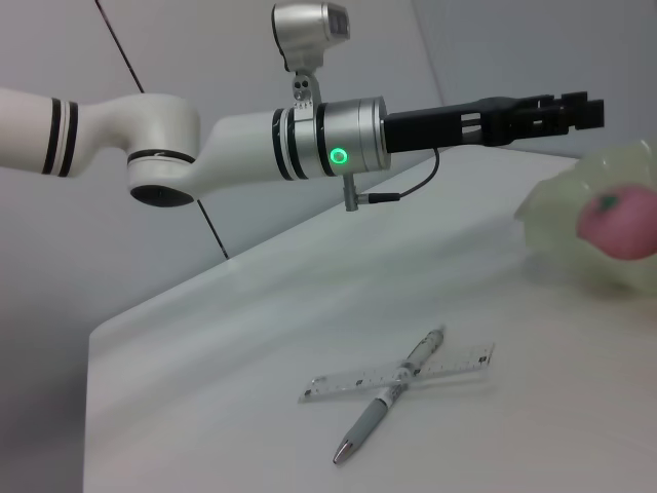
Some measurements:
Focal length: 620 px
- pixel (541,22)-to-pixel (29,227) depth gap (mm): 105
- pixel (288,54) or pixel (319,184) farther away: pixel (319,184)
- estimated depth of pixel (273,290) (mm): 716
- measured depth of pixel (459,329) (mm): 498
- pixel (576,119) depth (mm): 431
